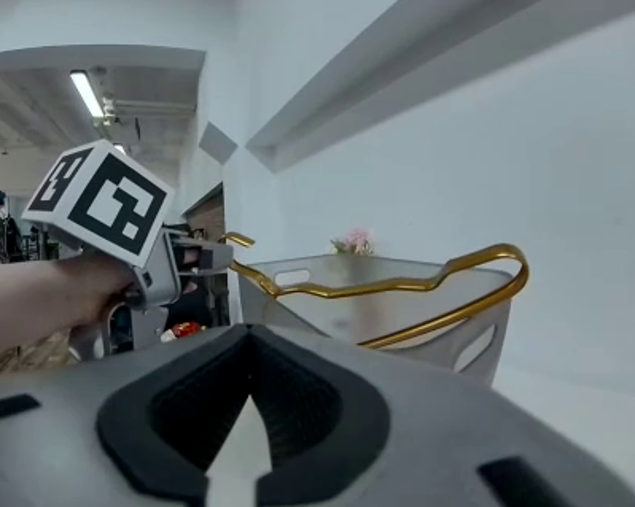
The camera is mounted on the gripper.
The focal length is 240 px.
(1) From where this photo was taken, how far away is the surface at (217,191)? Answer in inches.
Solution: About 83.9 inches.
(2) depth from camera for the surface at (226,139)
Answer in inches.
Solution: About 42.2 inches.
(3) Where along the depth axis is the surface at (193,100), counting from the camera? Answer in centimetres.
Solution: About 270.4 centimetres.
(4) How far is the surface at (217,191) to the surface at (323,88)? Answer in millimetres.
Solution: About 1807 millimetres.
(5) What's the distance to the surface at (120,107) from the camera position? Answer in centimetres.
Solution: About 209.4 centimetres.
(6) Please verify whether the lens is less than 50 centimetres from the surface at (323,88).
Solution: No.
